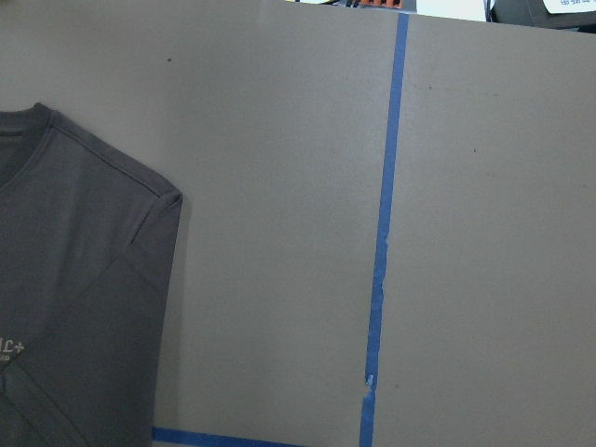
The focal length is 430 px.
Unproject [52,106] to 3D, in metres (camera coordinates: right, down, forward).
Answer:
(-0.228, -0.107, 0.398)

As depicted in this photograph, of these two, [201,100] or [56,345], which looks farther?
[201,100]

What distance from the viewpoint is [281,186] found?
382mm

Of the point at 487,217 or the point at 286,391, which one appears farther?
the point at 487,217

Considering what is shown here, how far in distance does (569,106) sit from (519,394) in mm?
264

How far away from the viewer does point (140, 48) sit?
41.2 cm

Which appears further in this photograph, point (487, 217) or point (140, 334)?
point (487, 217)

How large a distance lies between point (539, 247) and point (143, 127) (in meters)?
0.366

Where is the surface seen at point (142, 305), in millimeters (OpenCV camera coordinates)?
(-130, 69, 356)

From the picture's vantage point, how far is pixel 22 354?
346mm

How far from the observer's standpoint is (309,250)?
1.209ft

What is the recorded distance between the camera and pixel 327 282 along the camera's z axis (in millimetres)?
362

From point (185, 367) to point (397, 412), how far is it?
0.563 ft

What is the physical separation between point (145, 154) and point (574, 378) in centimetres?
40.8

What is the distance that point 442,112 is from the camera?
39.9cm

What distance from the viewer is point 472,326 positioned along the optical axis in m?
0.355

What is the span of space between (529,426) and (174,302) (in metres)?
0.300

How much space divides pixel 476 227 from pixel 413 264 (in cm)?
6.5

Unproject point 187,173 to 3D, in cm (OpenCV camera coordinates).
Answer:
(-9.9, -4.3, 38.4)

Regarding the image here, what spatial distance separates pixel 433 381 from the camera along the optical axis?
344 mm

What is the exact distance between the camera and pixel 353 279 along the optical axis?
14.29 inches
